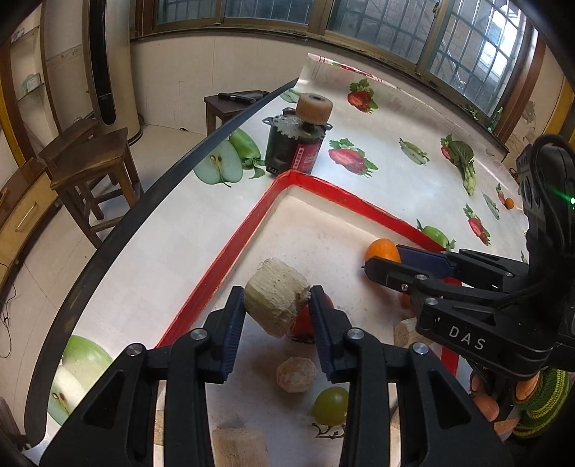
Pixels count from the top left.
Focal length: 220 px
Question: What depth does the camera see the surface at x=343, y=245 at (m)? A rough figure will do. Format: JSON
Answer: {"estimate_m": 0.19}

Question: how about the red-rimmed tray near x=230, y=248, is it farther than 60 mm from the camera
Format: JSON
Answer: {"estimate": true}

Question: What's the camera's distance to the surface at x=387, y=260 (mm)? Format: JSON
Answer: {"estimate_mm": 139}

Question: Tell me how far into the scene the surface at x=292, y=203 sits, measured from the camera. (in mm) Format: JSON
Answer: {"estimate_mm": 212}

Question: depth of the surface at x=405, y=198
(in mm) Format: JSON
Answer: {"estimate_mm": 259}

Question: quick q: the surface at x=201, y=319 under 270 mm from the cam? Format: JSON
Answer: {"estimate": true}

